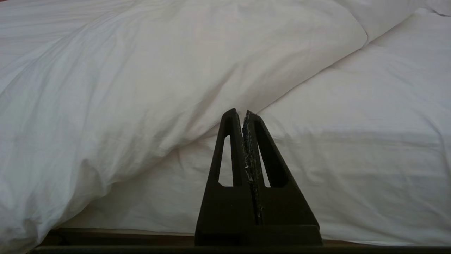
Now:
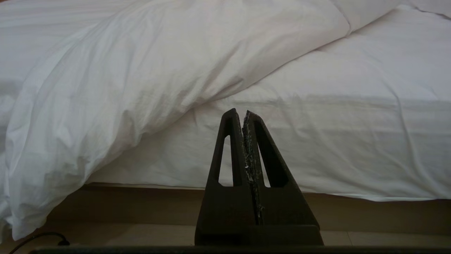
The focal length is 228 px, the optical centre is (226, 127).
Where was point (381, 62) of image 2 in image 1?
[411, 84]
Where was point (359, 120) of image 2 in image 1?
[388, 161]
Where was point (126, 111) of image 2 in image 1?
[85, 160]
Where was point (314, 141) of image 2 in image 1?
[330, 186]
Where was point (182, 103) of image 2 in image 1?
[161, 146]
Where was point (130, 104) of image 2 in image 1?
[90, 151]
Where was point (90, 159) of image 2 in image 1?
[41, 220]
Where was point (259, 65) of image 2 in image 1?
[260, 93]
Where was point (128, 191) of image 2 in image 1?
[104, 236]
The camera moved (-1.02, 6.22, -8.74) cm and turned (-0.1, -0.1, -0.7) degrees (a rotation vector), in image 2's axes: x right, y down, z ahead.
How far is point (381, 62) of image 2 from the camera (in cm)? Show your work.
Same point in image 1: (411, 84)
Lens distortion: small
Corrected for the turn = (411, 84) rotated by (0.1, 0.1, 0.7) degrees = (412, 86)
Shift in x = 412 - 381 = 31 px
Pixels from centre = 412 - 226 = 186 px
Depth = (focal length × move right - pixels from centre × move ahead) / shift = (228 × (-1.02) - 186 × (-8.74)) / 31 = (-232.56 - (-1625.64)) / 31 = 1393.08 / 31 = 44.9 cm
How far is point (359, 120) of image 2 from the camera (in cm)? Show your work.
Same point in image 1: (388, 161)
Lens distortion: small
Corrected for the turn = (388, 161) rotated by (0.1, 0.1, 0.7) degrees = (388, 163)
Shift in y = 163 - 120 = 43 px
Pixels from centre = 163 - 127 = 36 px
Depth = (focal length × move down - pixels from centre × move ahead) / shift = (228 × 6.22 - 36 × (-8.74)) / 43 = (1418.16 - (-314.64)) / 43 = 1732.8 / 43 = 40.3 cm
